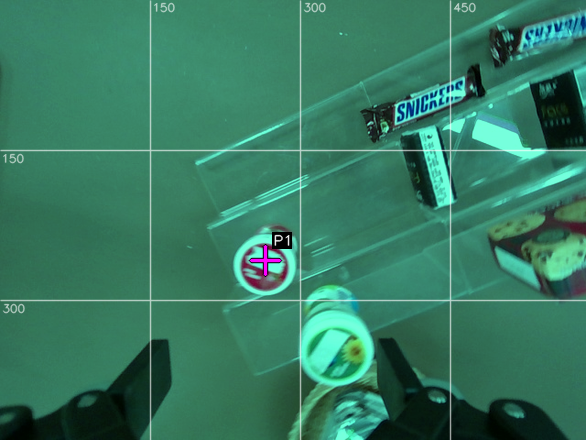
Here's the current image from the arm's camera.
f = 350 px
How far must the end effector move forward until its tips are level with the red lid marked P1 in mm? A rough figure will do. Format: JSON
{"value_mm": 164}

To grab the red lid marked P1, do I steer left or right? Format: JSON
{"value": "left"}

